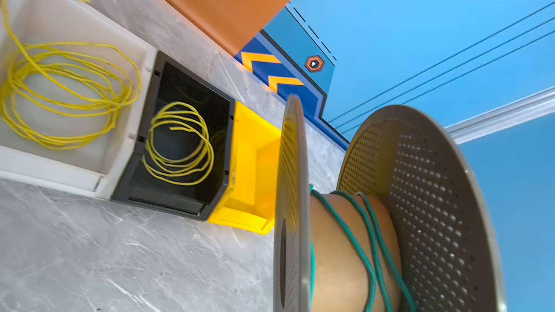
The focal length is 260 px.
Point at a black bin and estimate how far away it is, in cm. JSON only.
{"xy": [176, 85], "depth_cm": 36.7}
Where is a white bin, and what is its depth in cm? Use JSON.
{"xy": [7, 154], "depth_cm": 22.8}
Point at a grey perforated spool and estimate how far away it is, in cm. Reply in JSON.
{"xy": [386, 165], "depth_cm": 14.8}
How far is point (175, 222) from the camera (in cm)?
37.2
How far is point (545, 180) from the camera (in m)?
0.632
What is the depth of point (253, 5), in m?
0.485
